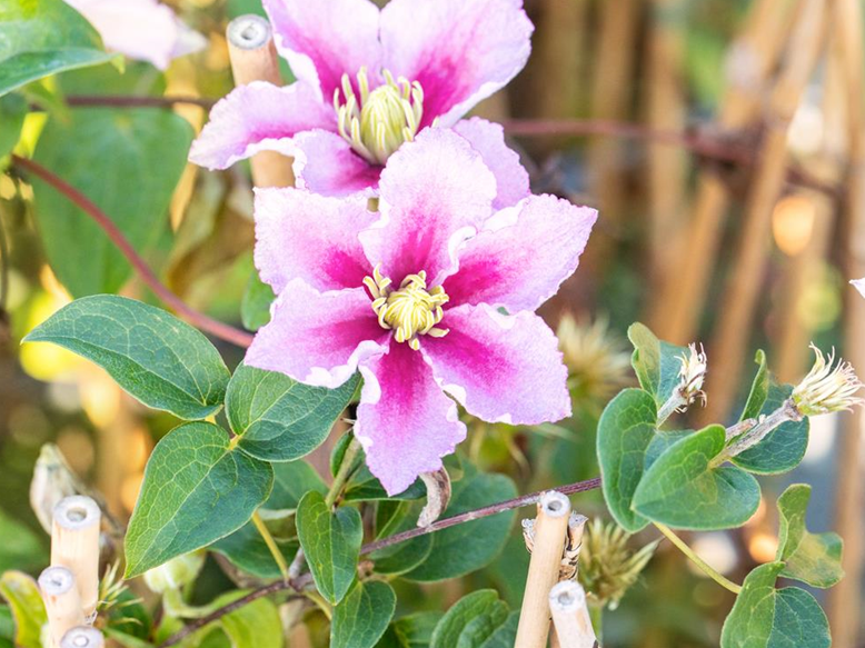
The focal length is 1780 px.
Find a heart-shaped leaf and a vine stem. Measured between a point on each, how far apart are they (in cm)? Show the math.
Heart-shaped leaf: at (192, 495), depth ~ 46.5 cm
Vine stem: at (122, 246), depth ~ 59.4 cm
Gap across the image ~ 7.7 cm
Depth gap = 59.4 - 46.5 = 12.9 cm
Straight-line distance = sqrt(gap across the image**2 + depth gap**2) = sqrt(7.7**2 + 12.9**2) = 15.0 cm
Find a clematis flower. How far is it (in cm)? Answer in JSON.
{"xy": [418, 299], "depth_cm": 47.4}
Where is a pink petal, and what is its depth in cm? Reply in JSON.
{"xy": [458, 38], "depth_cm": 52.1}
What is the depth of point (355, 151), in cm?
51.3
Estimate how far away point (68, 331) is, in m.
0.47
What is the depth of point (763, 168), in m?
0.77
